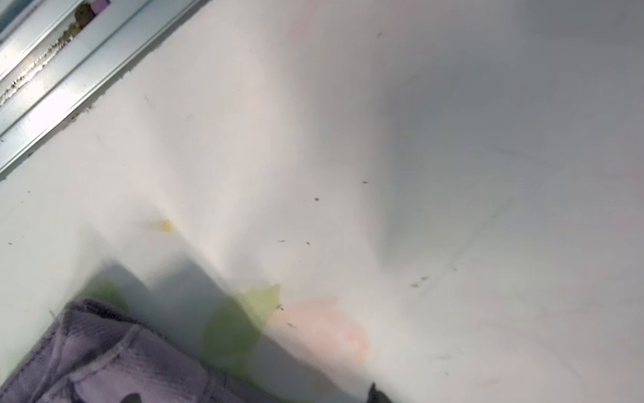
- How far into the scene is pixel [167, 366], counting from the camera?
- 0.123 meters
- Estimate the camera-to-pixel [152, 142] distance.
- 0.113 meters
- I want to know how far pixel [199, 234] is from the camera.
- 0.122 meters
